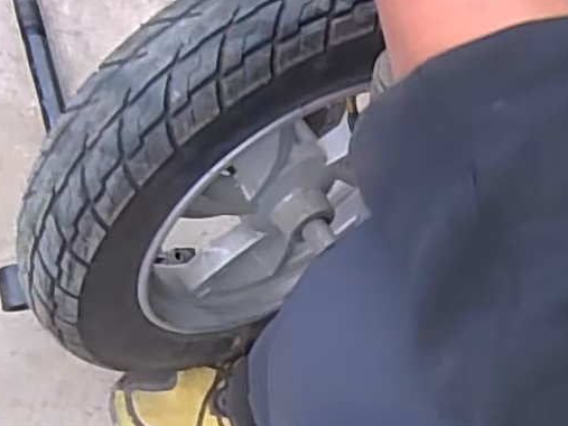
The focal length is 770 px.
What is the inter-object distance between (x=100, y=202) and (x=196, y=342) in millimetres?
220

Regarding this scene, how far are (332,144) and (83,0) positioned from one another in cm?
42.1

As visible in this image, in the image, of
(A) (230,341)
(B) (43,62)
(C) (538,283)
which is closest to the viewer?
(C) (538,283)

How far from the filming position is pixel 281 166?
55.2 centimetres

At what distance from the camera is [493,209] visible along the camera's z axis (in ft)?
0.670

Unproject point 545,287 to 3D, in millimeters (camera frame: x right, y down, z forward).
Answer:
(67, 19, 197)

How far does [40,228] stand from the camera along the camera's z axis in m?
0.443

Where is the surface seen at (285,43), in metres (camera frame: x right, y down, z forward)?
(0.001, -0.086, 0.403)

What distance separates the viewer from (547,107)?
8.13 inches

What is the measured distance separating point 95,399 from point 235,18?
45.7cm

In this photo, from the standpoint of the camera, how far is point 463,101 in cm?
20.8

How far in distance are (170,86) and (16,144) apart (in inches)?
18.31

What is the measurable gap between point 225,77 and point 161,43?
3.9 centimetres

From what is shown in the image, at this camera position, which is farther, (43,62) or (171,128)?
(43,62)

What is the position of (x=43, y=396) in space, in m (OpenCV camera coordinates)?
(-0.231, 0.175, 0.732)

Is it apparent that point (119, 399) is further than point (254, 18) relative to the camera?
Yes

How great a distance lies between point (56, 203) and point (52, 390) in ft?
1.191

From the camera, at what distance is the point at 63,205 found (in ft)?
1.407

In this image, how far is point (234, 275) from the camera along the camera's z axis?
650 millimetres

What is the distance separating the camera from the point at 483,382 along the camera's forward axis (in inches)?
8.26

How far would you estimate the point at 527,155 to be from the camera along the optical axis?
20.5cm

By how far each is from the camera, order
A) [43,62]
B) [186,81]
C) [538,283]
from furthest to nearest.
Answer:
[43,62]
[186,81]
[538,283]
